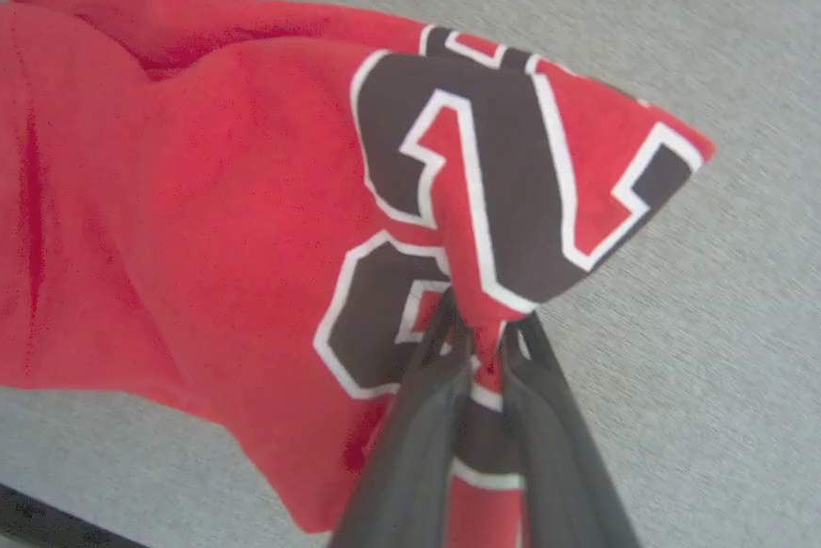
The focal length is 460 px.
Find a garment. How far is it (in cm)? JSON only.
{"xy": [242, 199], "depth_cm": 12.2}
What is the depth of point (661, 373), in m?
0.200
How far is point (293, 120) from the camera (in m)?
0.123
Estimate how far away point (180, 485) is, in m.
0.184
